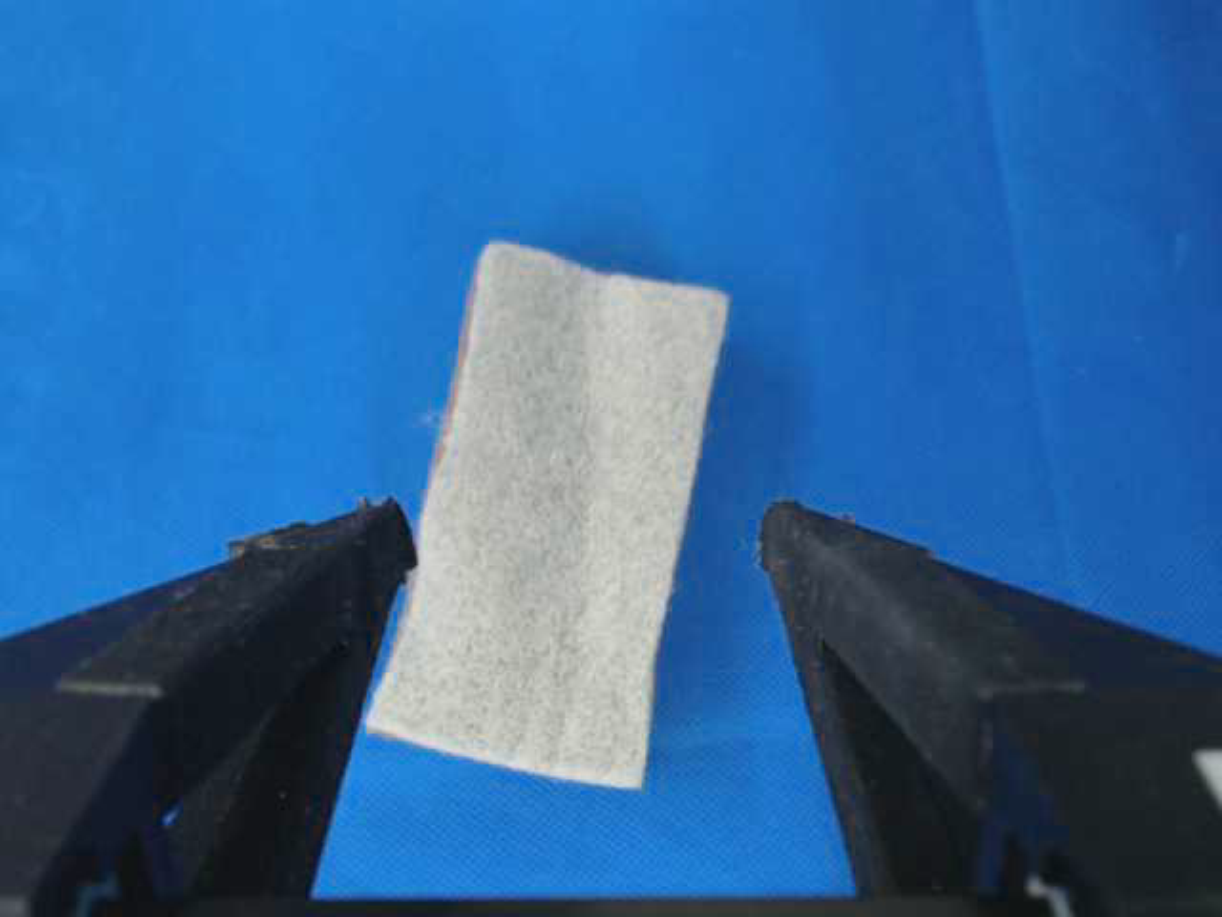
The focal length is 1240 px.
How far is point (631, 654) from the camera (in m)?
0.25
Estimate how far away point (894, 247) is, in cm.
30.2
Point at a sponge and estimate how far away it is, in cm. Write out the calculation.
Position in the image: (554, 516)
Opposite edges: (502, 763), (614, 275)
Size in pixels = √((614 - 502)² + (763 - 275)²) = 501 px
Actual size ≈ 10.6 cm
Depth = focal length × actual size / size in pixels = 1240 × 10.6 / 501 = 26.2 cm
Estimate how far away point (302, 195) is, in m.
0.29
